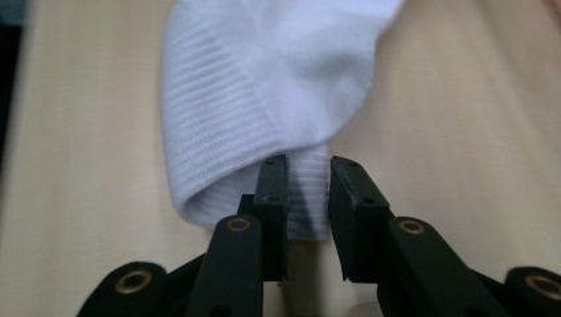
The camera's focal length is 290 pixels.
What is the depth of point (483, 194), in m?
0.122
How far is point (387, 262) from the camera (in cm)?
6.8
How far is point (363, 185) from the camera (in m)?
0.077
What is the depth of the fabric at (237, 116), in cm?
10.2
